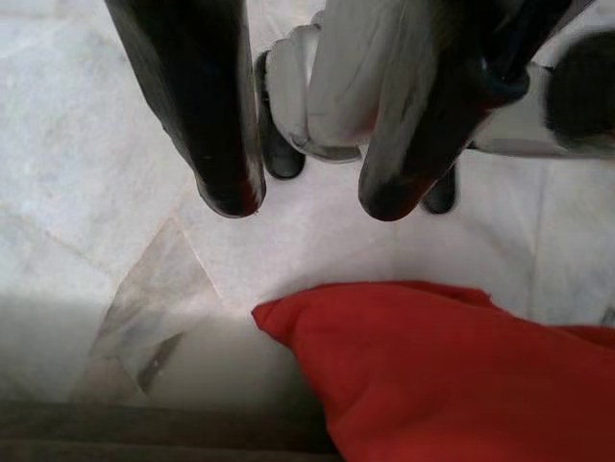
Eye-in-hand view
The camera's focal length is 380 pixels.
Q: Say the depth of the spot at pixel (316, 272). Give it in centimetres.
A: 63.3 cm
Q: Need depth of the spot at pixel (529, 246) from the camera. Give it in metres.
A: 0.695 m
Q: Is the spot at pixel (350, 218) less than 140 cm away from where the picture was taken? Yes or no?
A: Yes
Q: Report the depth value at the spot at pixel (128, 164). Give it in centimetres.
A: 57.7 cm
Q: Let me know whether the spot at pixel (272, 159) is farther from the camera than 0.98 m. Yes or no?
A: No
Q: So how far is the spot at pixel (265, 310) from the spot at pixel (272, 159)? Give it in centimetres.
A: 23.8 cm
